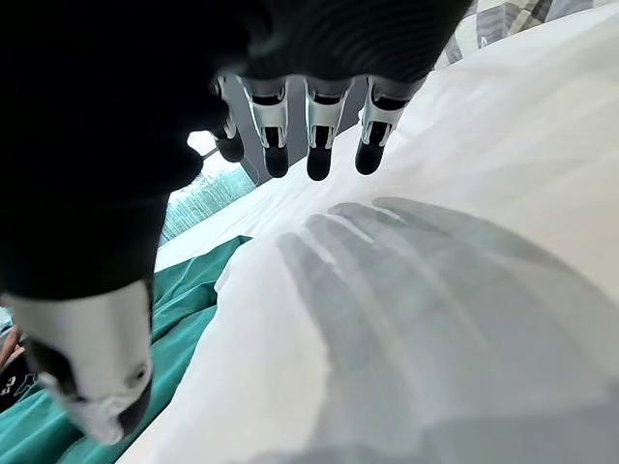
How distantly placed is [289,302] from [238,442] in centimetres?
7.8

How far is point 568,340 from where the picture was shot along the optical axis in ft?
0.33

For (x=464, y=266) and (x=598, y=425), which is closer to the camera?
(x=598, y=425)

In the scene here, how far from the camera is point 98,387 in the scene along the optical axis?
6.2 centimetres

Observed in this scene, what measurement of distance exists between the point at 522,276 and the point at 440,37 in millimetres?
102

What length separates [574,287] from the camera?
112mm

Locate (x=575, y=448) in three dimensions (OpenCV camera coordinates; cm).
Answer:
(7.9, 5.9, 8.2)

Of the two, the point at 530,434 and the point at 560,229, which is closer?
the point at 530,434

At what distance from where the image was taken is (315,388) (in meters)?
0.14

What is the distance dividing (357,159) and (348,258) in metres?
0.06

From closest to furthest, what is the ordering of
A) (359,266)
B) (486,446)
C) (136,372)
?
1. (136,372)
2. (486,446)
3. (359,266)

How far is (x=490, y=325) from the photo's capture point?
0.12 meters

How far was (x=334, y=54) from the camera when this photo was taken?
69 mm

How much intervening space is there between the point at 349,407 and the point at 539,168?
16.5cm

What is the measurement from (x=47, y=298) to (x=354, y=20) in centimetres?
8.1

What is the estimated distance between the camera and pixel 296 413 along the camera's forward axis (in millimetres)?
131

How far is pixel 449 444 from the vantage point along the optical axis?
97 millimetres

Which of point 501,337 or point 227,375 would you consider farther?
point 227,375

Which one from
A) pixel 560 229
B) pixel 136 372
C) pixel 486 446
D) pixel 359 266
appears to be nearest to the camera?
pixel 136 372

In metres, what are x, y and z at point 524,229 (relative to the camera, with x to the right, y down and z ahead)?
(0.109, -0.007, 0.142)

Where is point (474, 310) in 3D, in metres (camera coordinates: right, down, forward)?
(0.074, 0.029, 0.125)

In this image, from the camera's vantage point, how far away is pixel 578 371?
0.306ft
